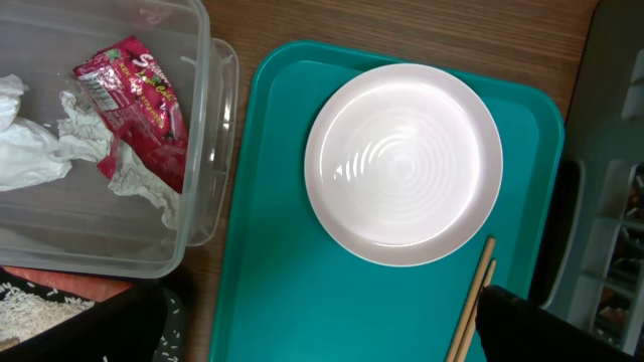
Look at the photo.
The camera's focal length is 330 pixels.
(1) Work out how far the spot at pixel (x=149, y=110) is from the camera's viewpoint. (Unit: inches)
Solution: 11.0
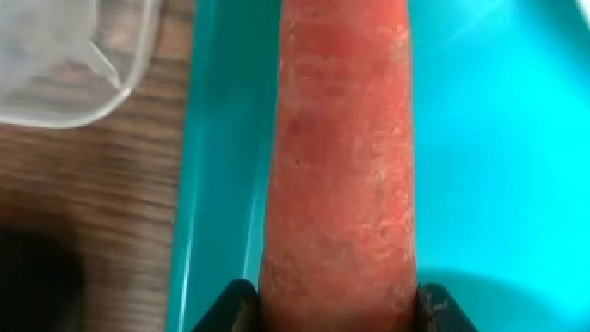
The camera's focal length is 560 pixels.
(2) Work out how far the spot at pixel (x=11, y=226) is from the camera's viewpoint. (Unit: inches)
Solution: 6.4
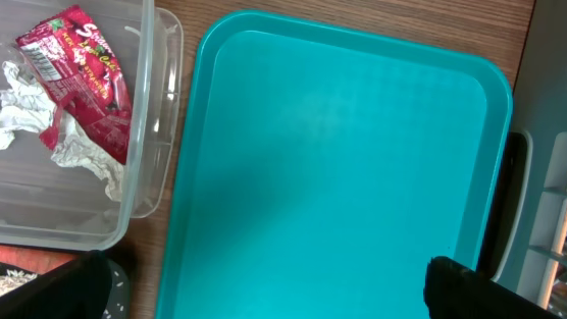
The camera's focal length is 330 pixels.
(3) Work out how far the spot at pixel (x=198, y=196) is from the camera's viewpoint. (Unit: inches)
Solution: 12.4
